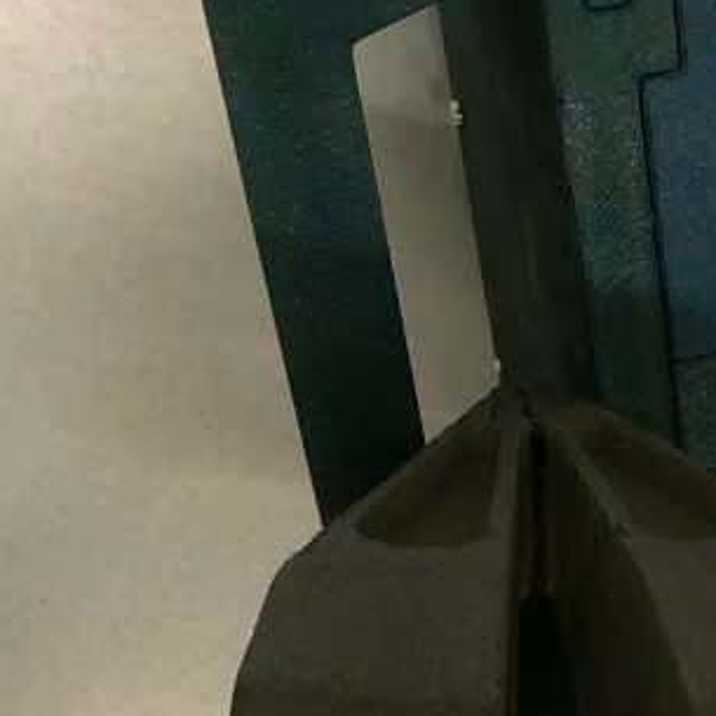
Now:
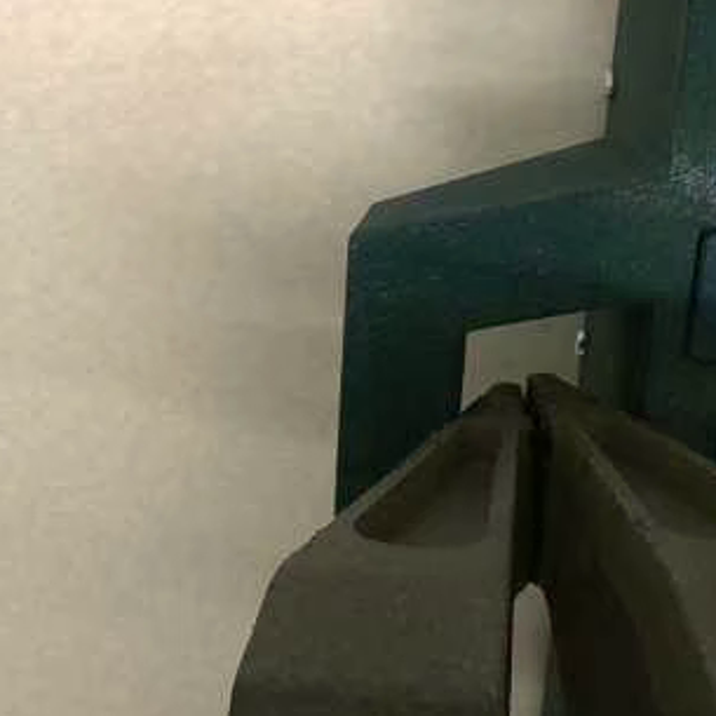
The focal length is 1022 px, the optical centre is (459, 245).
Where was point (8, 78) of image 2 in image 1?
out of view
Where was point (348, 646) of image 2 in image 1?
on the gripper
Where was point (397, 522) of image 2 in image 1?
on the gripper
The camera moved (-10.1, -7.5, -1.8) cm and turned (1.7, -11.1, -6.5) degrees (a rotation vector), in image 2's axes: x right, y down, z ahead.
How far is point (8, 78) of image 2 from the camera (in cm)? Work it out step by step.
In image 1: out of view, so can't triangulate
Estimated depth: about 20.2 cm
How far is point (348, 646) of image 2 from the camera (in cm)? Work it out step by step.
In image 1: it moves with the camera, so can't triangulate
Estimated depth: about 7.2 cm
